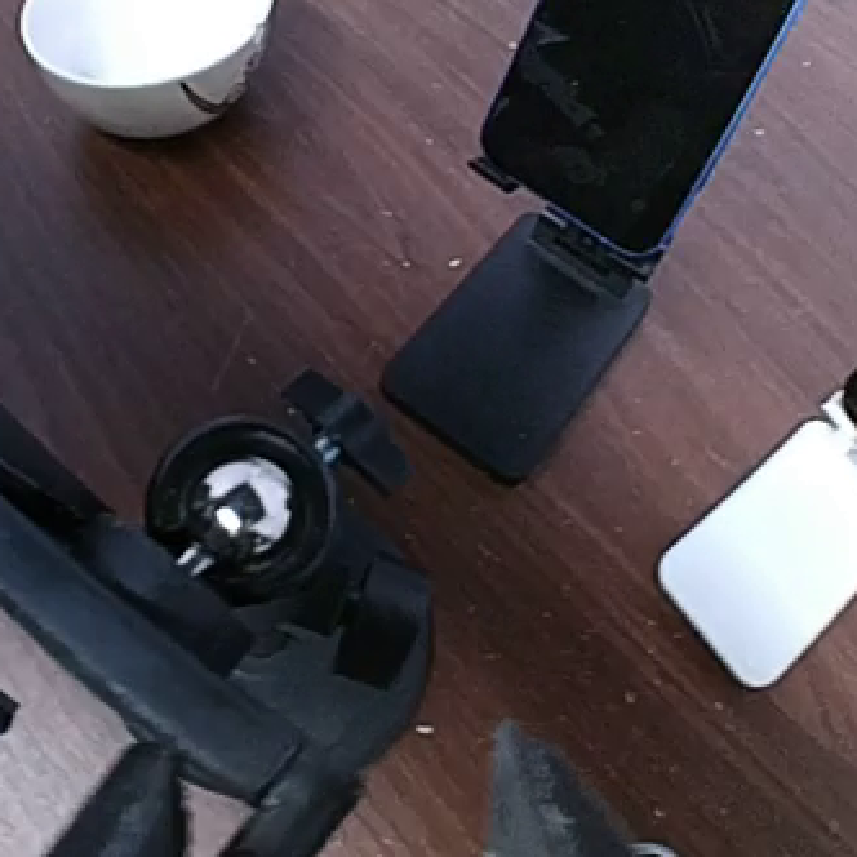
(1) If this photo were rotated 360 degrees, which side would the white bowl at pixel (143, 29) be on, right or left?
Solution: Left
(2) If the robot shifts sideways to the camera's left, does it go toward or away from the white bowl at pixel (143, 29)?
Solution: Toward
